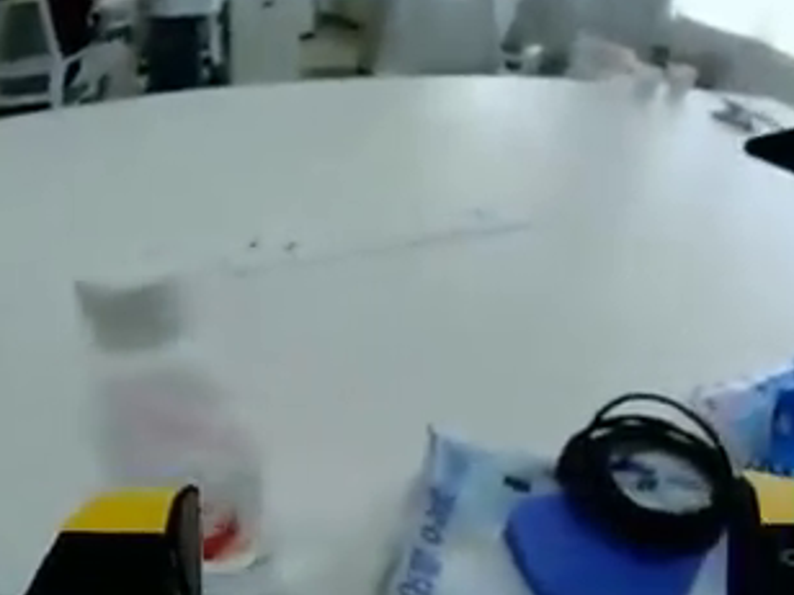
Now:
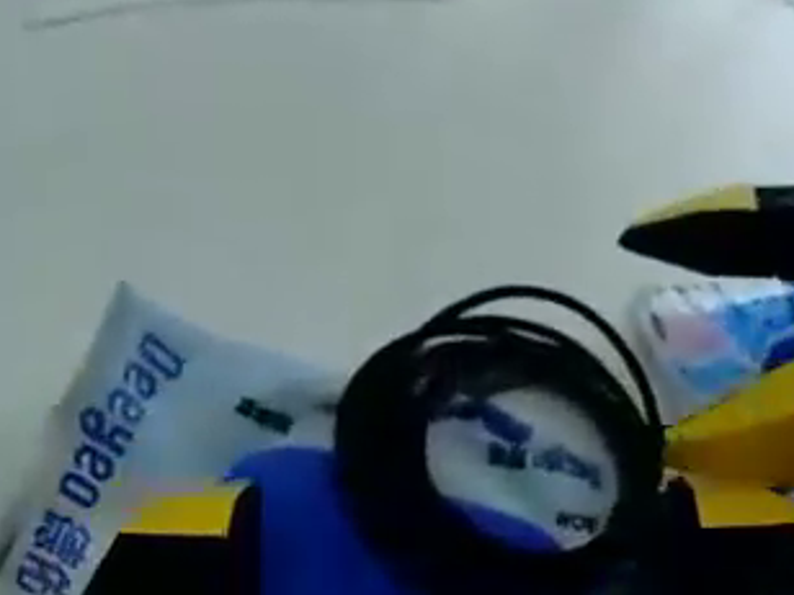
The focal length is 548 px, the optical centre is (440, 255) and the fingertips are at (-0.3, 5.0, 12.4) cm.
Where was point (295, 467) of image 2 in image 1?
[543, 505]
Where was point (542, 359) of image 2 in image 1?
[650, 433]
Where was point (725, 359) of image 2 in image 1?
[757, 410]
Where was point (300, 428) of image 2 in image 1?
[536, 487]
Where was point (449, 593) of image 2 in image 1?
[640, 548]
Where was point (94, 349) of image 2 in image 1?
[426, 457]
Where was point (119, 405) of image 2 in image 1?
[444, 486]
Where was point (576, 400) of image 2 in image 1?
[675, 450]
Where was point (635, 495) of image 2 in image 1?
[721, 488]
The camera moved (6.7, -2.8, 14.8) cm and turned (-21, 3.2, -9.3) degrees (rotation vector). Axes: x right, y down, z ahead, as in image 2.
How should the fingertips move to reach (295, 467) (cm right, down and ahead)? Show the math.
Same point in image 1: (543, 505)
Lens distortion: too large to triangulate
Depth ≈ 14.6 cm
Right of the camera ≈ -4.2 cm
Down from the camera ≈ 6.1 cm
From the fingertips = (right, down, depth) − fingertips = (-4.2, 6.1, 14.6) − (-0.3, 5.0, 12.4) = (-3.9, 1.1, 2.2) cm
Would the fingertips close on that exact spot? no
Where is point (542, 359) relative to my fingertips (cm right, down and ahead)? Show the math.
Same point in image 1: (650, 433)
Lens distortion: too large to triangulate
Depth ≈ 19.1 cm
Right of the camera ≈ 3.7 cm
Down from the camera ≈ 3.7 cm
From the fingertips = (right, down, depth) − fingertips = (3.7, 3.7, 19.1) − (-0.3, 5.0, 12.4) = (4.0, -1.3, 6.7) cm
Would the fingertips close on that exact spot? no
